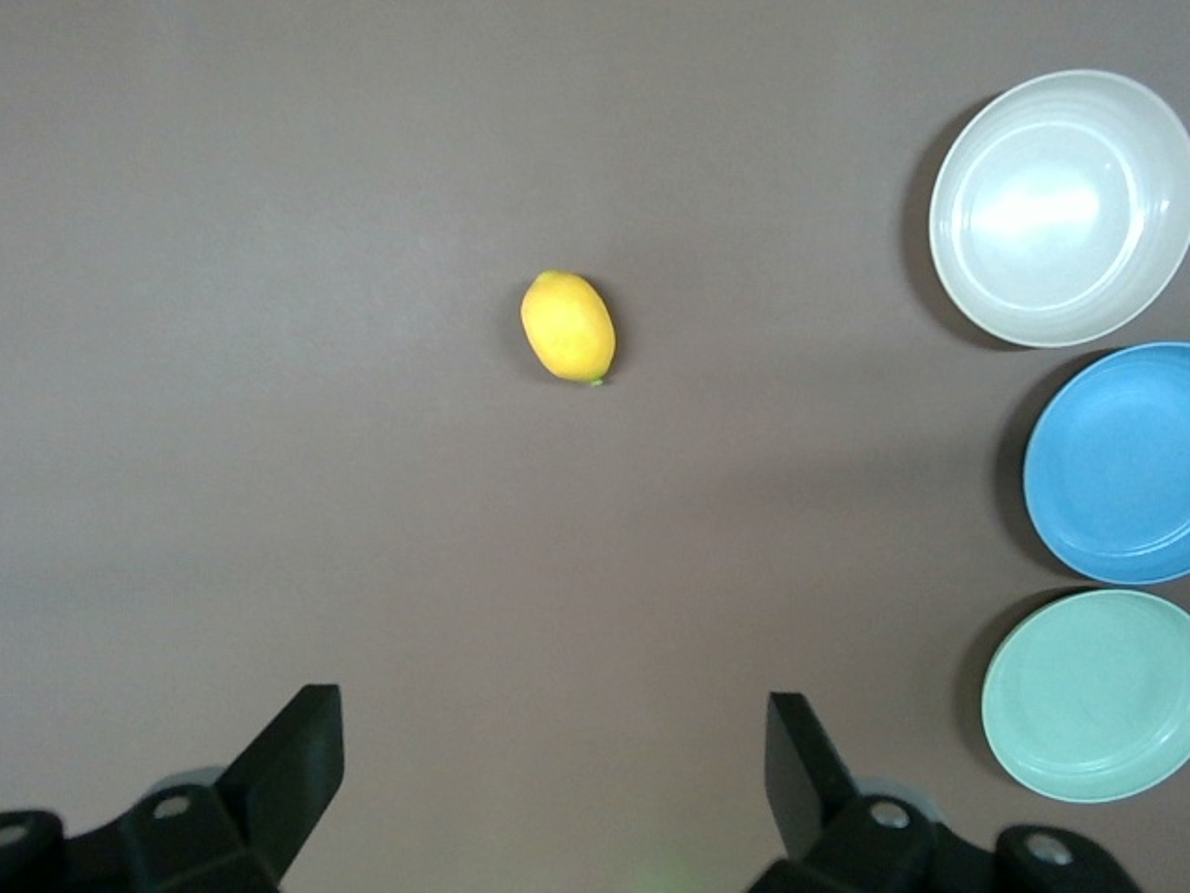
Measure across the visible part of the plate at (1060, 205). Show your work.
Actual span ≈ 19.8 cm
Edges: (1059, 73), (1059, 345)
Apparent span = 345 - 73 = 272 px
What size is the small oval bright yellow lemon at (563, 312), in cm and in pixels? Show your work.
Actual span ≈ 8.8 cm
Edges: (547, 272), (591, 383)
Apparent span = √((591 - 547)² + (383 - 272)²) = 119 px
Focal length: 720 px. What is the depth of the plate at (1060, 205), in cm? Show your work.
Depth = focal length × actual span / apparent span = 720 × 19.8 / 272 = 52.4 cm
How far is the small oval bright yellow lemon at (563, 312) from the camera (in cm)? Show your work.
Depth = focal length × actual span / apparent span = 720 × 8.8 / 119 = 53.2 cm
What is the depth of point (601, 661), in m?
0.63
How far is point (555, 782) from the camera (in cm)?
65.5
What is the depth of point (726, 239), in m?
0.56
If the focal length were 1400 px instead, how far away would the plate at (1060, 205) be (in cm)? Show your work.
Depth = focal length × actual span / apparent span = 1400 × 19.8 / 272 = 101.9 cm
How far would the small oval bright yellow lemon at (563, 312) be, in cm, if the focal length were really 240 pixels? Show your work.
Depth = focal length × actual span / apparent span = 240 × 8.8 / 119 = 17.7 cm
